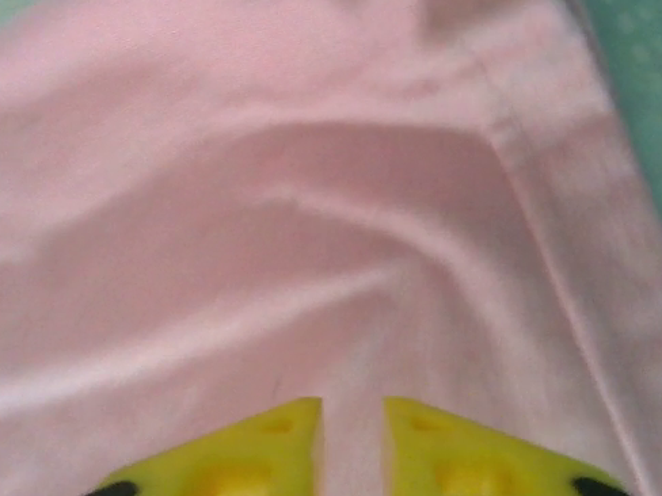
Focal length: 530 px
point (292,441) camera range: 7 centimetres
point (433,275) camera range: 12 centimetres
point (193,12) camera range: 12 centimetres
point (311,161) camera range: 12 centimetres
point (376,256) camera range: 12 centimetres
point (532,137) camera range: 11 centimetres
